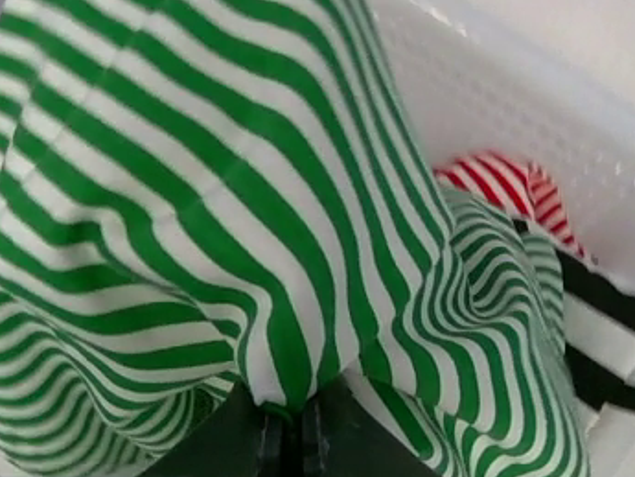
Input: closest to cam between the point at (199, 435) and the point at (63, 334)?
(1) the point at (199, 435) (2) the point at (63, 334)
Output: 1
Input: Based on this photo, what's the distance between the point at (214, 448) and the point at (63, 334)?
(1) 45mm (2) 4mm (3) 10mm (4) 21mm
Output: 1
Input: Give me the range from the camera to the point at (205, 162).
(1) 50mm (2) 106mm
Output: 2
